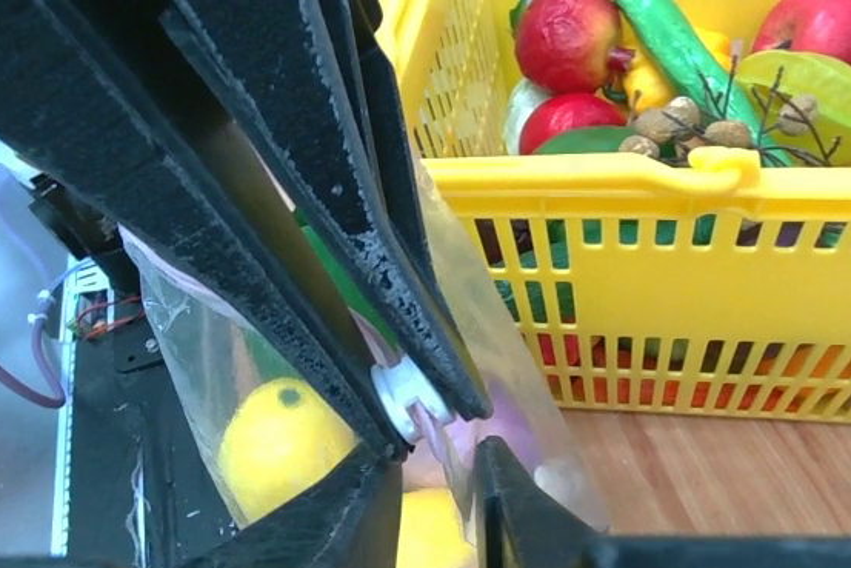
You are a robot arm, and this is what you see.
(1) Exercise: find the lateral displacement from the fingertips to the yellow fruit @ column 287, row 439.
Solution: left by 3.5 cm
